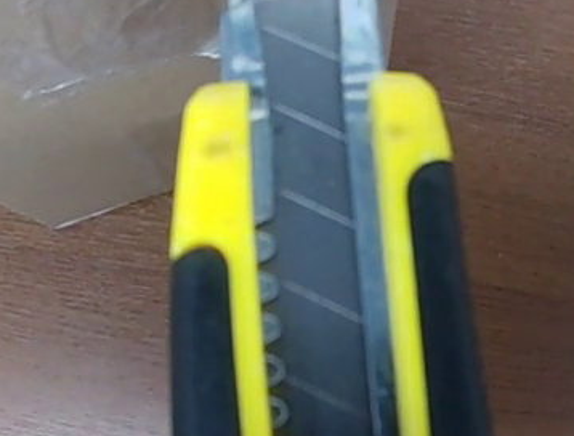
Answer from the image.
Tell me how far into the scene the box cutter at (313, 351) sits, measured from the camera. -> 6.8 cm.
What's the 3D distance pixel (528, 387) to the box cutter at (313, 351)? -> 18.5 cm.
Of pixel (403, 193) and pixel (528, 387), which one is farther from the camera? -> Pixel (528, 387).
